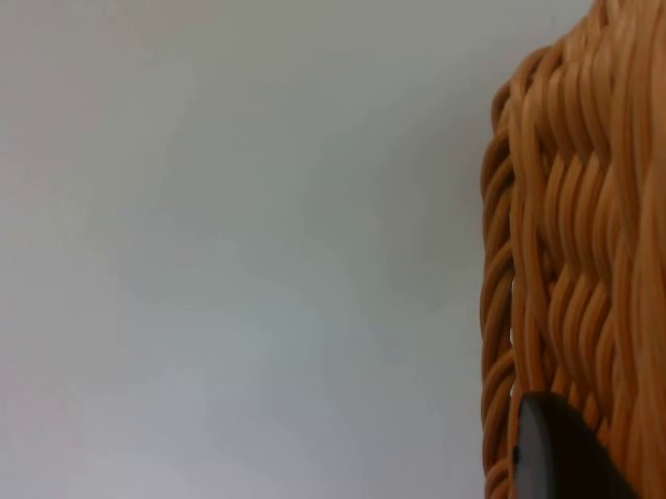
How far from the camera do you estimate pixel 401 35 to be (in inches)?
13.16

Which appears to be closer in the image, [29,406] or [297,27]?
[29,406]

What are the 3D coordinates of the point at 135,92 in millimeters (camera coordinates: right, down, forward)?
(-85, -72, 272)

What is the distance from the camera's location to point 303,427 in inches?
12.19

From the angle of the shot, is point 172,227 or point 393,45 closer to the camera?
point 172,227

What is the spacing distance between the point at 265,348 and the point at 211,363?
0.026m

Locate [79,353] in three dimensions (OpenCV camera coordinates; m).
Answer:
(-0.105, 0.038, 0.262)

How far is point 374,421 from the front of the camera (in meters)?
0.329

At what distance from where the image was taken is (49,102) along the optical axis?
25.6 cm

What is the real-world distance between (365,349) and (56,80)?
186 millimetres

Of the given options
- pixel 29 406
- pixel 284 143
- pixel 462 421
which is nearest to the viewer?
pixel 29 406

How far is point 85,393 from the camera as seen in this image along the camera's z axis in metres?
0.263

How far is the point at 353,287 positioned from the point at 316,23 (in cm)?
13.1

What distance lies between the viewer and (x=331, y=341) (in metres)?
0.317

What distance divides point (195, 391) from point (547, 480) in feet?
0.659

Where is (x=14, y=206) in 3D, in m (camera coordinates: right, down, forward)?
(-0.126, -0.021, 0.250)

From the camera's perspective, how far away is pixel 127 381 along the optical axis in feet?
0.889

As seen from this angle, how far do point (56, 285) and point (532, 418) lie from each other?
0.654 feet

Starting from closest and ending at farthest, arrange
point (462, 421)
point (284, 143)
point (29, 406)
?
point (29, 406)
point (284, 143)
point (462, 421)

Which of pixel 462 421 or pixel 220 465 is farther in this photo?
pixel 462 421

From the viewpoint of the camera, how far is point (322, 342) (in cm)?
31.4

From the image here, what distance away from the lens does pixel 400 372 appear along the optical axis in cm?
33.6

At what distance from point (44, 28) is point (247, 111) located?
88mm
